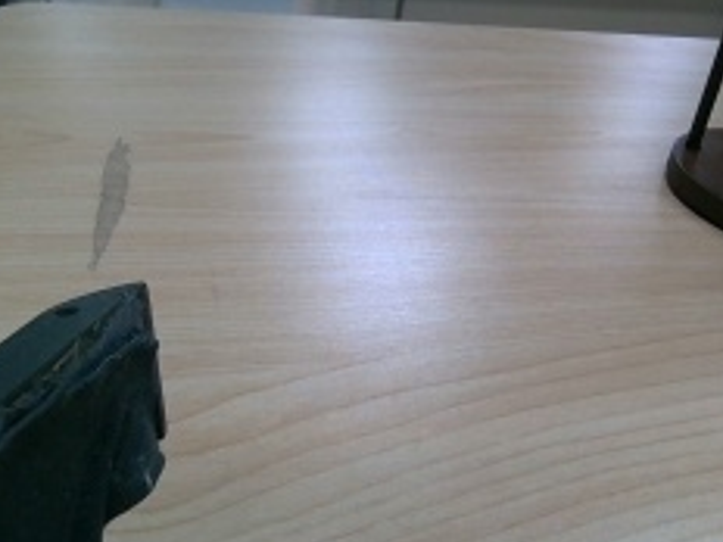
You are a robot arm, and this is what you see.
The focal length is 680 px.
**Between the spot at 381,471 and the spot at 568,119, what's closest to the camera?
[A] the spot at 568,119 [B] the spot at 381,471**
B

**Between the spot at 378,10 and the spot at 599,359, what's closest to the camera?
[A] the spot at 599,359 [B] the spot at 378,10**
A

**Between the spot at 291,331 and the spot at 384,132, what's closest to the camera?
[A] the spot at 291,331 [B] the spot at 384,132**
A

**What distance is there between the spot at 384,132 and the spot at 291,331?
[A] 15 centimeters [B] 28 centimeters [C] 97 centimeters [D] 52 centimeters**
A

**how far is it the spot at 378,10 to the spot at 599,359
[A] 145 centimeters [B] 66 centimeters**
A

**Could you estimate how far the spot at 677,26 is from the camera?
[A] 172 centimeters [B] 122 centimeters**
A

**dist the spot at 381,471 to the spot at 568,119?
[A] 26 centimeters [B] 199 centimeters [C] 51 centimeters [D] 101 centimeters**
A

